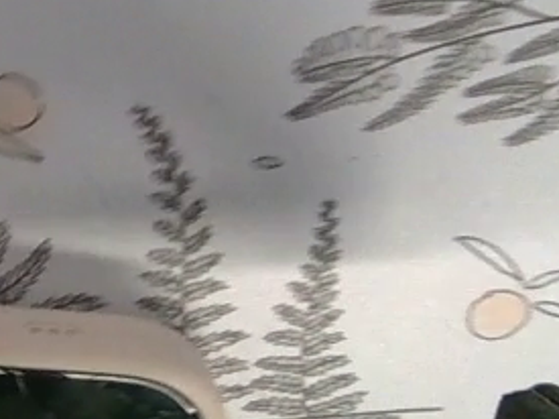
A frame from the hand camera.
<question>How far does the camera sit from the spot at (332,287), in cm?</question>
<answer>About 12.5 cm</answer>
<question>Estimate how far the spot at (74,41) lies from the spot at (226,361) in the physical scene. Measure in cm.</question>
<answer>About 5.0 cm</answer>
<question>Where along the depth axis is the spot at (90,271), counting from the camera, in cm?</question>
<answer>About 11.5 cm</answer>
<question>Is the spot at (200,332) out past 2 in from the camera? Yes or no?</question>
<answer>Yes</answer>
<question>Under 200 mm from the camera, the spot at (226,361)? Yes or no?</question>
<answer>Yes</answer>
